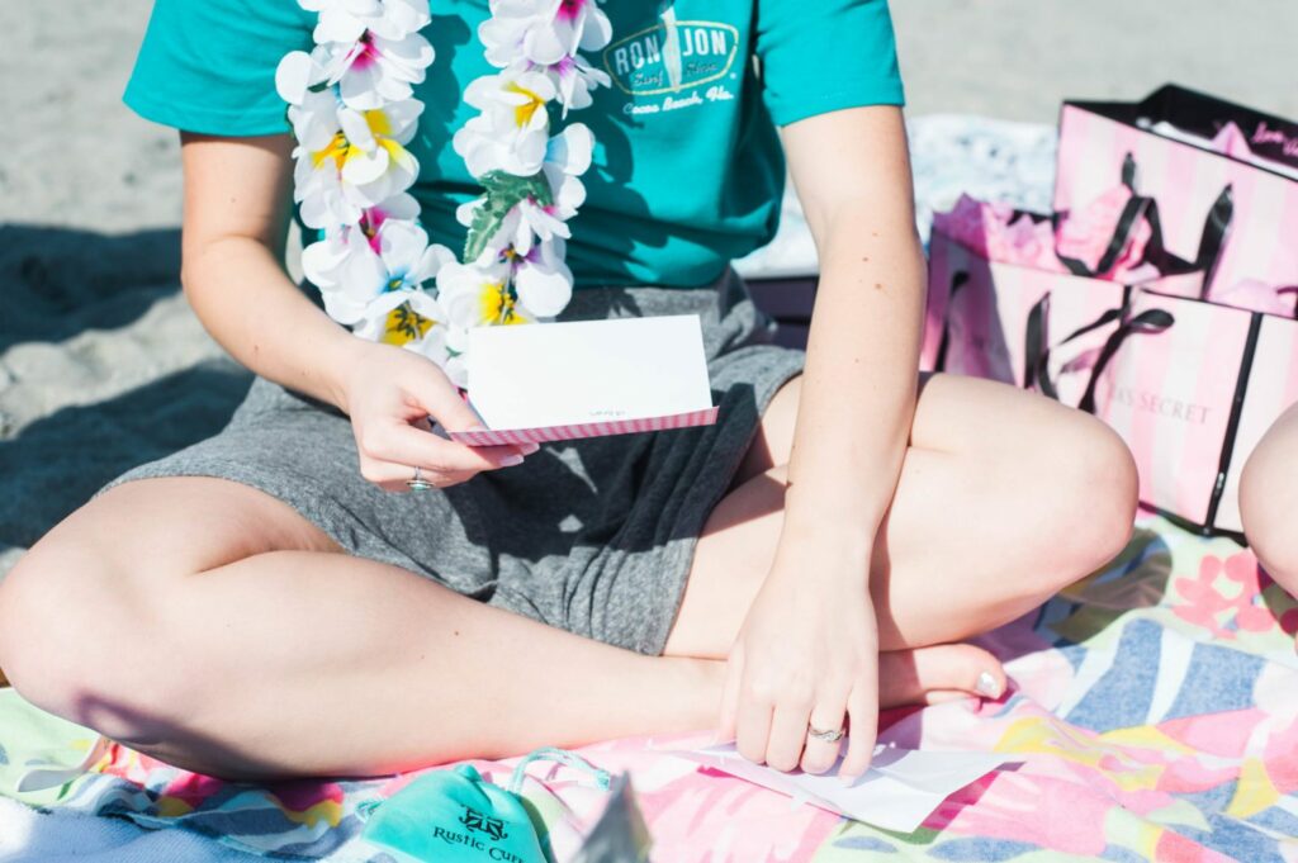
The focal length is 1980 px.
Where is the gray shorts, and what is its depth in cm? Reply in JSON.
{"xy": [539, 507], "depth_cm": 121.9}
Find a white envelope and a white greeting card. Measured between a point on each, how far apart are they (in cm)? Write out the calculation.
White envelope: at (875, 791), depth ≈ 107.1 cm
White greeting card: at (588, 378), depth ≈ 101.7 cm
Offset in the image plane ≈ 27.0 cm
Depth offset = 107.1 − 101.7 = 5.4 cm
Total distance = √(offset in the image plane² + depth offset²) = √(27.0² + 5.4²) = 27.5 cm
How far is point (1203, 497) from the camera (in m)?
1.33
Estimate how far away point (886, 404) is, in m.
1.10
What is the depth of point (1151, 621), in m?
1.27
